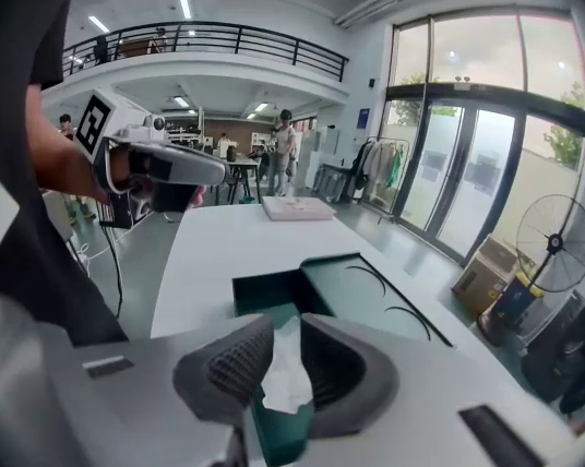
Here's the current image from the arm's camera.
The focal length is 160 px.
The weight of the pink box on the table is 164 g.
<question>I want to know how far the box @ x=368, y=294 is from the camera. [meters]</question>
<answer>0.25 m, roughly.</answer>
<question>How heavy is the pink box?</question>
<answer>164 g</answer>
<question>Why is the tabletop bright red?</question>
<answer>The tabletop isn't red; it is white.</answer>
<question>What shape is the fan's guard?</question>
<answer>The fan's guard is round.</answer>
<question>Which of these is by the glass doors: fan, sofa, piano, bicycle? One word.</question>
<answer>Fan</answer>
